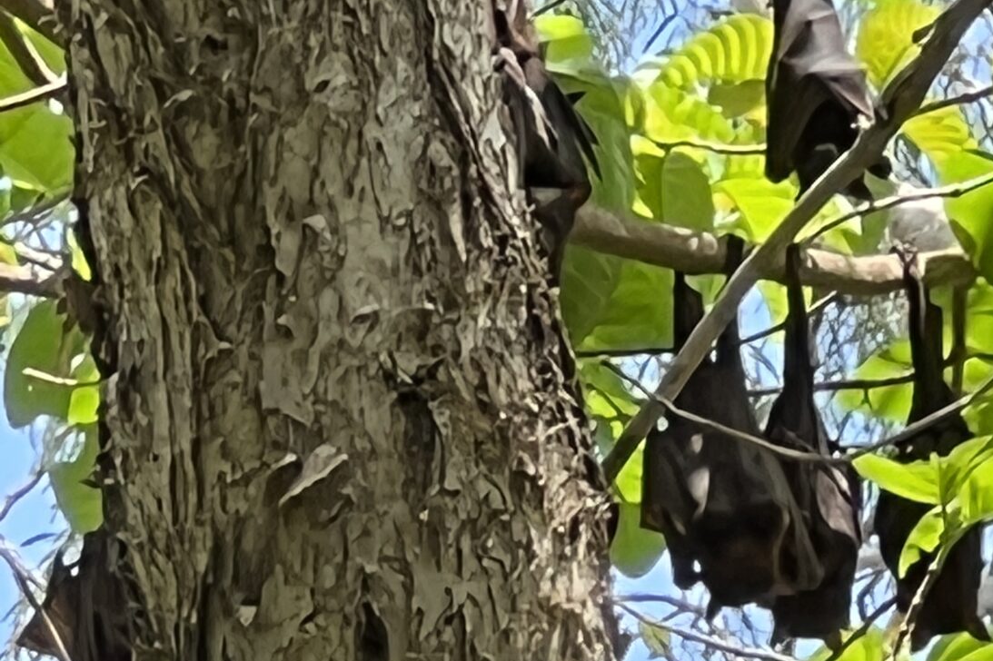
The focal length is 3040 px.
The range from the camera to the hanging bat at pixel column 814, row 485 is 7.5 ft.
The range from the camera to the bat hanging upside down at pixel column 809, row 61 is 7.2 ft.
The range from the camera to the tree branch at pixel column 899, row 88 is 6.3 ft.
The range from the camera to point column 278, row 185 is 5.3 ft.
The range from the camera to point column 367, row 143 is 5.3 ft.
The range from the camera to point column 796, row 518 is 7.3 ft.
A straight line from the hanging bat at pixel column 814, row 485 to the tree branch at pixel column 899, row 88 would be 1.4 ft long.
